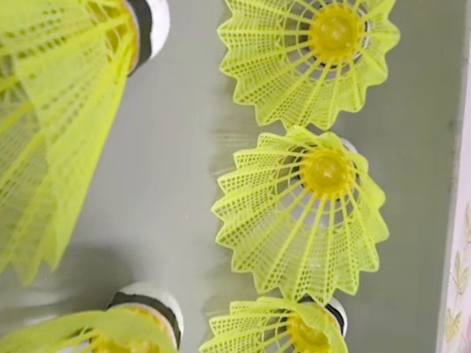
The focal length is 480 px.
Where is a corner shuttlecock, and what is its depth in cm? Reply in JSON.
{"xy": [296, 210], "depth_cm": 21.2}
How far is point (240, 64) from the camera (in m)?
0.185
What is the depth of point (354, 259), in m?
0.174
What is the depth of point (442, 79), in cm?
21.0
